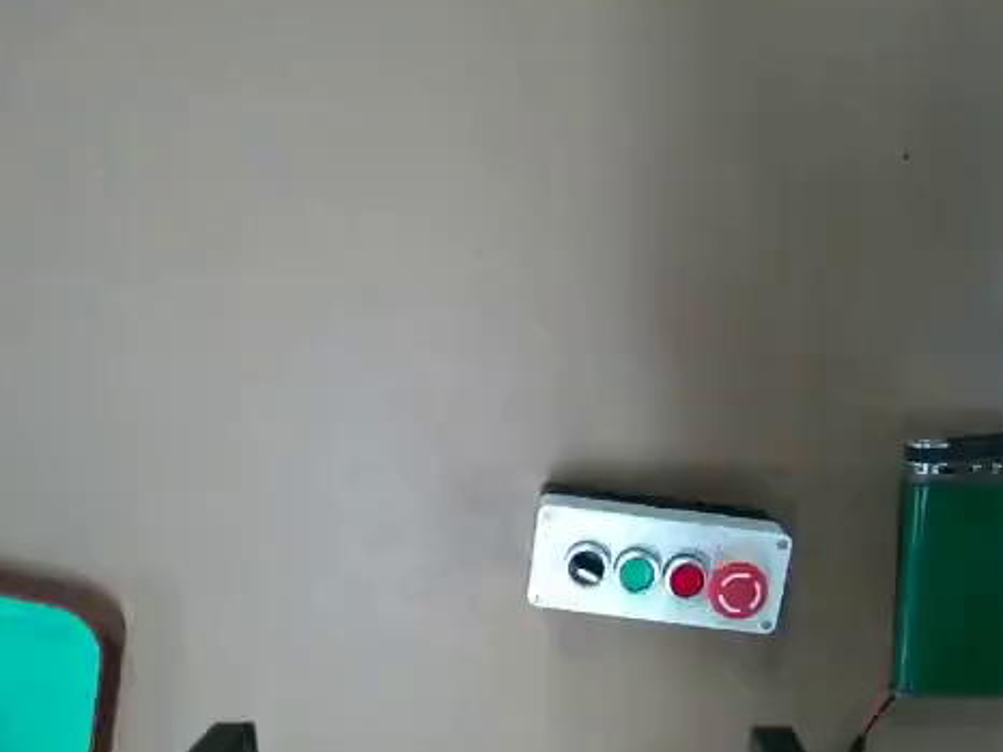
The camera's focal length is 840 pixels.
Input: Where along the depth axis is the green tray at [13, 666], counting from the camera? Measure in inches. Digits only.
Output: 24.9
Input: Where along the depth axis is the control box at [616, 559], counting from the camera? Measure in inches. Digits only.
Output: 21.8
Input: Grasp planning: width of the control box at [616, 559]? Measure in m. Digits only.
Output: 0.076
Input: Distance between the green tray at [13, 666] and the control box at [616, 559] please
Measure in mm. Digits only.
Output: 469
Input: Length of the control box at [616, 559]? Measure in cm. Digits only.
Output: 17.0
